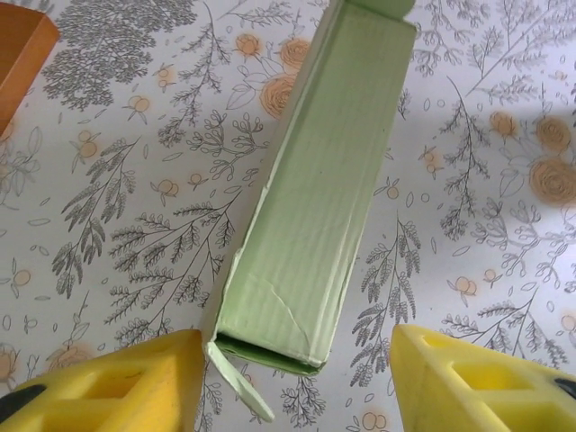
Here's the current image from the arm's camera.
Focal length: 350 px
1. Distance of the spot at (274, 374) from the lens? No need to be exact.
20 cm
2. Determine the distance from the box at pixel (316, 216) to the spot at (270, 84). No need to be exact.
17 cm
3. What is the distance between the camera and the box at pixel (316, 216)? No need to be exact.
12 cm
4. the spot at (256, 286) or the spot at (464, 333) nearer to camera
The spot at (256, 286)
